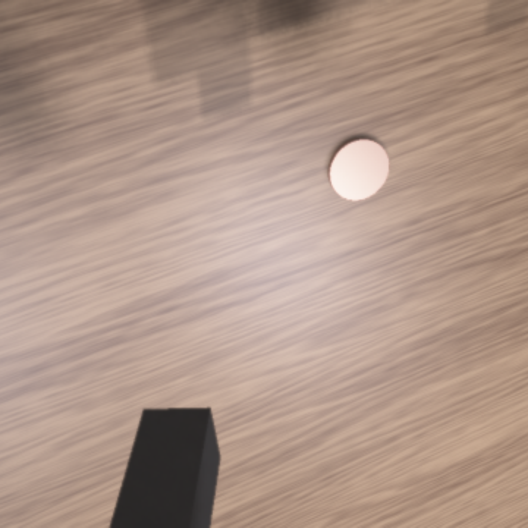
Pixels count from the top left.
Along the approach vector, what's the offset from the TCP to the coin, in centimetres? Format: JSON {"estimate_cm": 9.5}
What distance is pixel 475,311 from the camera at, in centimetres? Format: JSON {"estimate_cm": 24.4}
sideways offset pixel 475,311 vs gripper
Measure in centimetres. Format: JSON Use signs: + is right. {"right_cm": 5.0}
